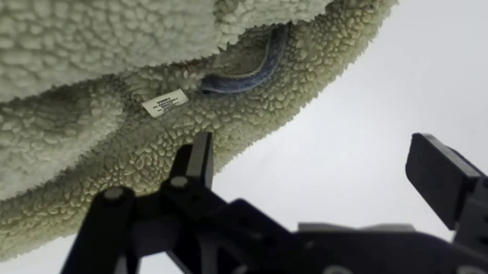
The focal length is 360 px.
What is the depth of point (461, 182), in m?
0.12
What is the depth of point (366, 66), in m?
0.31
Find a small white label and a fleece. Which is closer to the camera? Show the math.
Small white label: at (157, 105), depth ≈ 22.0 cm
Fleece: at (83, 10), depth ≈ 9.7 cm
Depths: 9.7 < 22.0
Closer: fleece
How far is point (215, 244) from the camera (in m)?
0.09
